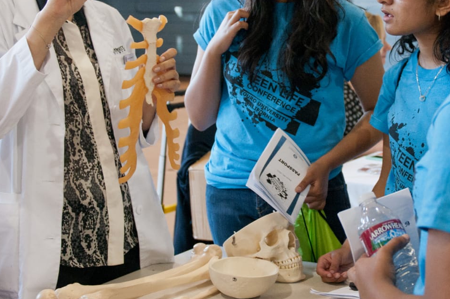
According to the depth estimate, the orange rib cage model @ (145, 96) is 2.12 meters from the camera.
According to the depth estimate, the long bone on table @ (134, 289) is 1.94 meters from the camera.
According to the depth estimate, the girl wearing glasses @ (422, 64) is 2.19 meters from the camera.
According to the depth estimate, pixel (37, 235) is 2.04 meters from the camera.
